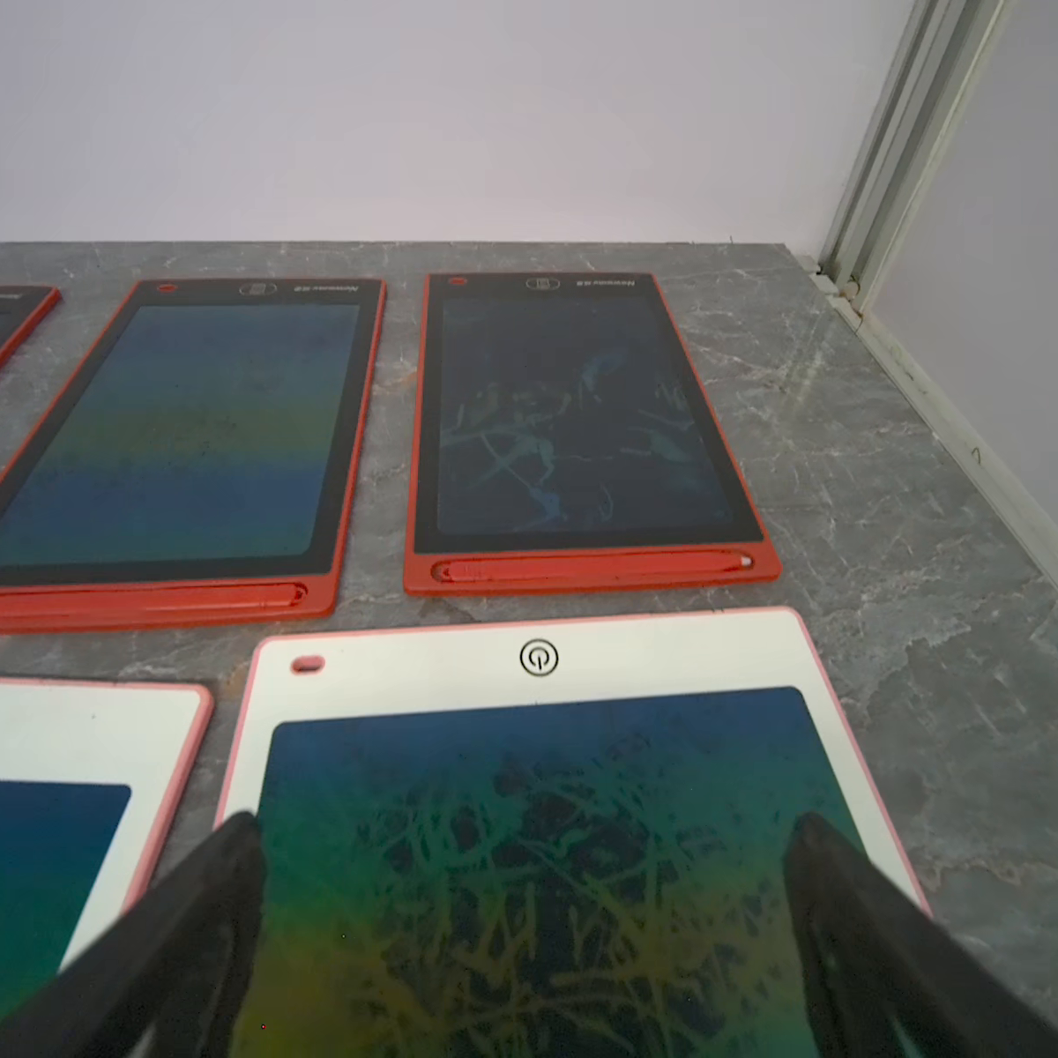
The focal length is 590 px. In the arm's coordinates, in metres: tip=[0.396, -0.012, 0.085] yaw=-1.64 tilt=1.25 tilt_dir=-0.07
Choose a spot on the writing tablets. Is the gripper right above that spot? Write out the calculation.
Writing tablets: pixel (538, 824)
Where the gripper would land: (518, 955)
Gap right in the picture ~ 0.005 m
Gap up in the picture ~ 0.028 m
Picture right, in the arm's axes = (cos(yaw), sin(yaw)) = (cos(-1.64), sin(-1.64)) = (-0.069, -0.998)
Picture up, in the arm's axes = (-sin(yaw), cos(yaw)) = (0.998, -0.069)
Move = gap right * picture right + gap up * picture up = 0.005 * (-0.069, -0.998) + 0.028 * (0.998, -0.069) = (0.028, -0.007) m
New position = tip + move = (0.396, -0.012) + (0.028, -0.007) = (0.424, -0.019) m
Length of the move = sqrt(0.028**2 + (-0.007)**2) = 0.029 m
Lined up (within 0.02 m)? 0.029 >= 0.02, so no
